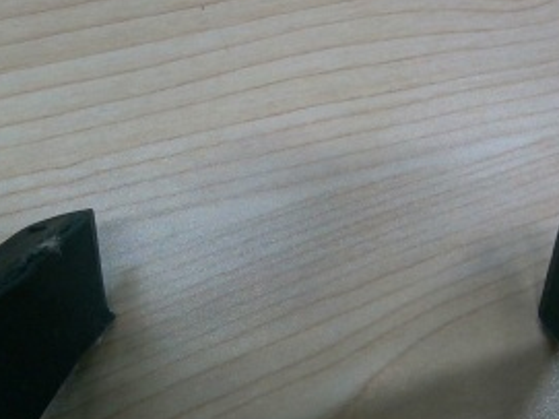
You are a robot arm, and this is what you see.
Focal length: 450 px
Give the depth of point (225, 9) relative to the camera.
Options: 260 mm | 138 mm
138 mm
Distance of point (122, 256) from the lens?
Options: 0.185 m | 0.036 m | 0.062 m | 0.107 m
0.107 m
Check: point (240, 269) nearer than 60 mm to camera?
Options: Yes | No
No
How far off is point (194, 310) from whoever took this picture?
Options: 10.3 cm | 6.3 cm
10.3 cm
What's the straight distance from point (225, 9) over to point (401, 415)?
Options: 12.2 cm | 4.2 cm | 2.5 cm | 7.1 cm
12.2 cm
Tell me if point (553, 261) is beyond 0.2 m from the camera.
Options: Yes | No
No
